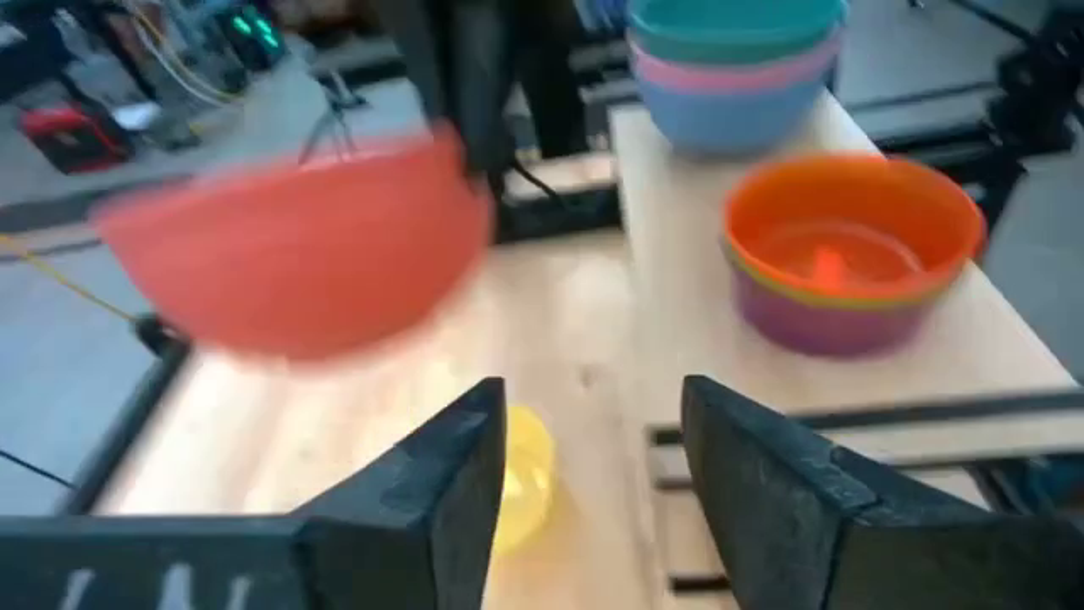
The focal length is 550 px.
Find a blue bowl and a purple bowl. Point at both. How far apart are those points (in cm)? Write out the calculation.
Blue bowl: at (713, 121), depth ≈ 38.8 cm
Purple bowl: at (822, 331), depth ≈ 26.5 cm
Difference across the image ≈ 14.5 cm
Depth difference = 38.8 - 26.5 = 12.3 cm
Distance = sqrt(difference across the image^2 + depth difference^2) = sqrt(14.5^2 + 12.3^2) = 19.0 cm
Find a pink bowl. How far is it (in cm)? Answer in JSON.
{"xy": [769, 75], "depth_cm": 35.5}
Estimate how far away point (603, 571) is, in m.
0.373
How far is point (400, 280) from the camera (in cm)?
18.6
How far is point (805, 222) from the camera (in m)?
0.329
